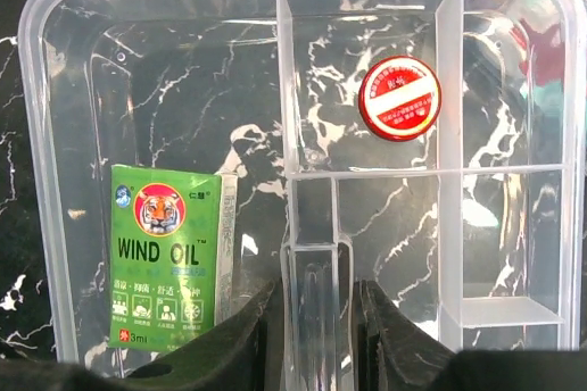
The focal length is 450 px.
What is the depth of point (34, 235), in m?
0.29
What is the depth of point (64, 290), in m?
0.14
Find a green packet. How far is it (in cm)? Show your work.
Pixel: (174, 216)
Edge pixels: (110, 256), (232, 263)
Size in pixels = √((232 − 110)² + (263 − 256)²) = 122 px
Physical size ≈ 3.6 cm
Depth = focal length × physical size / size in pixels = 450 × 3.6 / 122 = 13.3 cm
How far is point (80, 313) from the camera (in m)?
0.15
